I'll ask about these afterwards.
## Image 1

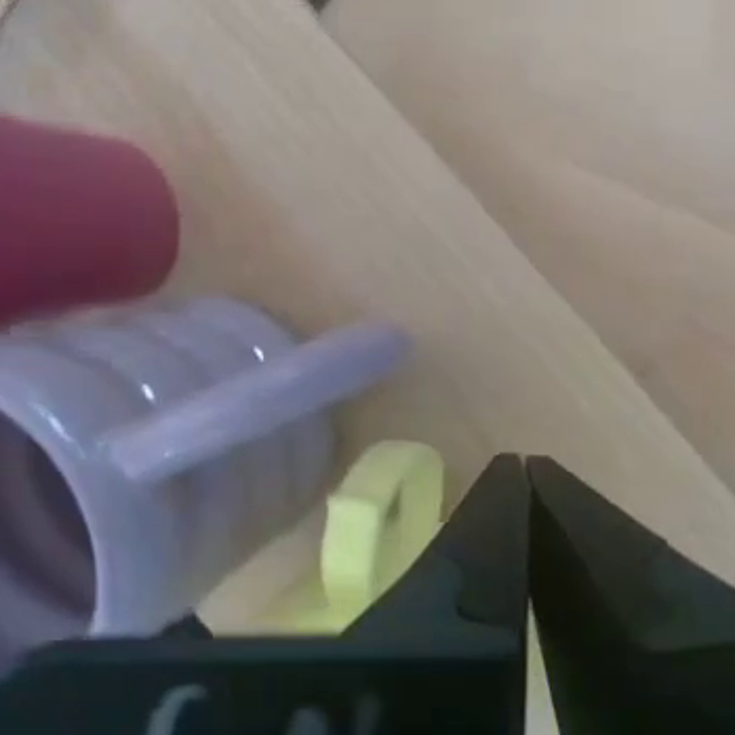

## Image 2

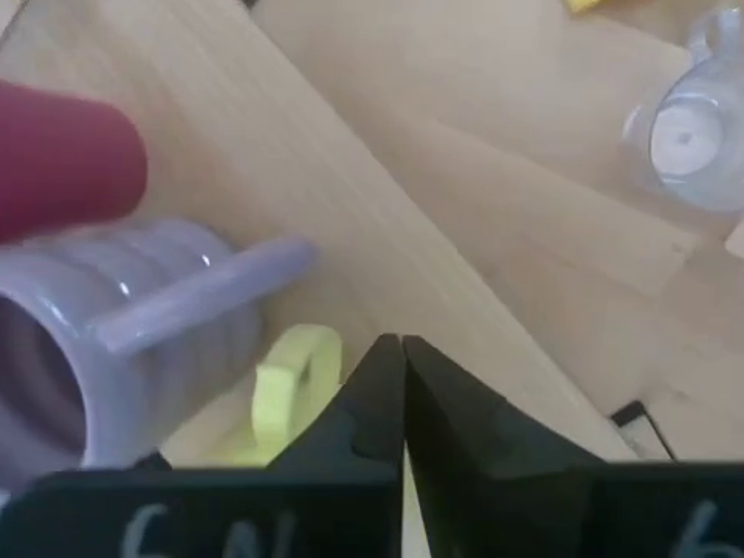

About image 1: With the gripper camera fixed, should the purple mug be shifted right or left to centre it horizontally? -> right
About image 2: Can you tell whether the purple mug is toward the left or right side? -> left
